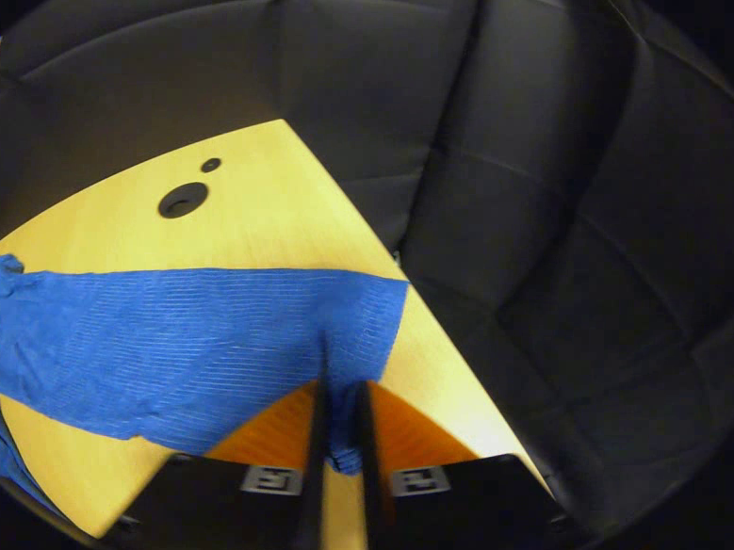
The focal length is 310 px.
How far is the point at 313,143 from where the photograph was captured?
38.6 centimetres

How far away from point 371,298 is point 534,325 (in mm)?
429

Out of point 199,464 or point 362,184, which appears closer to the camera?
point 199,464

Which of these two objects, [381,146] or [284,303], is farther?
[381,146]

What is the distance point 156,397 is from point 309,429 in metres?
0.105

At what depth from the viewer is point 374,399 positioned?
0.122m

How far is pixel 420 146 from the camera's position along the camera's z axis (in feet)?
1.515

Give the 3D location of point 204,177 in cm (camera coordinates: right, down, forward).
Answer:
(-15.6, -10.9, 24.9)

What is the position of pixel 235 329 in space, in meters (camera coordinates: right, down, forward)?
(-0.076, 0.036, 0.160)

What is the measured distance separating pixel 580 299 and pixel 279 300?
41.9cm

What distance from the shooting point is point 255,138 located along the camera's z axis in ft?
0.971

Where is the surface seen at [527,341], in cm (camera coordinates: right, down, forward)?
(30.0, 13.9, 48.9)

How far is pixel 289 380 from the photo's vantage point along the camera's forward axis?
0.144m

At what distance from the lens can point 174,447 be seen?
111 mm

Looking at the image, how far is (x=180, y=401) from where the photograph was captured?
0.129 meters

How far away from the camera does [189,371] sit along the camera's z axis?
142 mm

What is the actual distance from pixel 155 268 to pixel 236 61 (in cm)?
27.0

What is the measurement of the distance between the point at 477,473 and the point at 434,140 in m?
0.506

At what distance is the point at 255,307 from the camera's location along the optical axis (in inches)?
6.64

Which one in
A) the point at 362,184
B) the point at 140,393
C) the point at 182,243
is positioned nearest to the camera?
the point at 140,393

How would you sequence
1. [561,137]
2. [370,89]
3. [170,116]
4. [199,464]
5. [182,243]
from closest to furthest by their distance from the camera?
[199,464] → [182,243] → [170,116] → [561,137] → [370,89]

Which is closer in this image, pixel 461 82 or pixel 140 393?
pixel 140 393

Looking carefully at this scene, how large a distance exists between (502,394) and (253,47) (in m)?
0.730
